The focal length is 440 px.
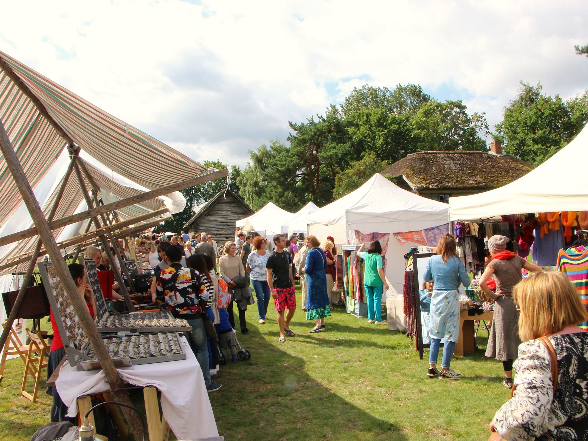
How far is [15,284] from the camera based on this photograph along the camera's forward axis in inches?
299

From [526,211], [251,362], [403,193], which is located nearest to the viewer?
[526,211]

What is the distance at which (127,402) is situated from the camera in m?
3.13

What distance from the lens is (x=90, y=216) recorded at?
131 inches

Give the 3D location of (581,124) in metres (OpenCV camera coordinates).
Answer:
(25.16, -8.38, 38.01)

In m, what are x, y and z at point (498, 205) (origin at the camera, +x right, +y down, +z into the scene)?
(2.65, -0.19, 5.63)

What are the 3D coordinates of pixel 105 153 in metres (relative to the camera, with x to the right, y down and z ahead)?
(-1.89, -0.67, 4.44)

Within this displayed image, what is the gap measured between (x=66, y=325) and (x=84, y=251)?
7367mm

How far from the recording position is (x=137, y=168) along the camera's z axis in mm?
4666

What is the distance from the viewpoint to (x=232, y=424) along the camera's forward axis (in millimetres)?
4308

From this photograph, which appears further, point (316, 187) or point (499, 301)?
point (316, 187)

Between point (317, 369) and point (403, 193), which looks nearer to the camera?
point (317, 369)

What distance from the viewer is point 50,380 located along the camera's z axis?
3246 mm

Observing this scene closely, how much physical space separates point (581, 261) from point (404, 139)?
130 feet

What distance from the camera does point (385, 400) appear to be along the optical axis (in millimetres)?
4718

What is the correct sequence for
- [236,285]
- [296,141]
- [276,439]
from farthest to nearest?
[296,141]
[236,285]
[276,439]

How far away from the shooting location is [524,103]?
4290cm

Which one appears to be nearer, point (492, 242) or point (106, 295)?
point (492, 242)

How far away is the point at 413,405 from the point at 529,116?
41.7m

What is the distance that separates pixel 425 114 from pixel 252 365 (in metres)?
49.3

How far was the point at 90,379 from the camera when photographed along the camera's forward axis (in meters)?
3.01

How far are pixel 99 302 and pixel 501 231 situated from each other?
6.94 meters

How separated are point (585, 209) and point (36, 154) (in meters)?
6.03
